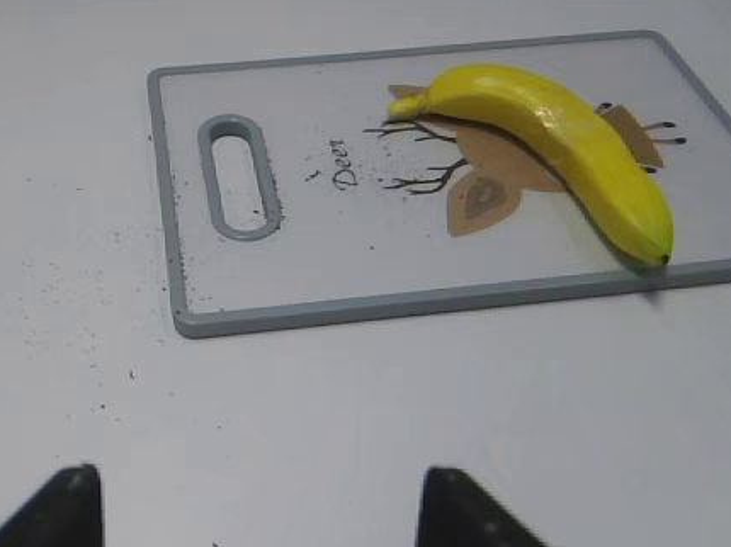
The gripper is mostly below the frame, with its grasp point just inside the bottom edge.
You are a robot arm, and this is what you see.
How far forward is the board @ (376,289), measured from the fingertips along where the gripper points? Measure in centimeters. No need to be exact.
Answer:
31
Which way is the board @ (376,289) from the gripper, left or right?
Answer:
right
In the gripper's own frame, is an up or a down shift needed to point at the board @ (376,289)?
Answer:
down
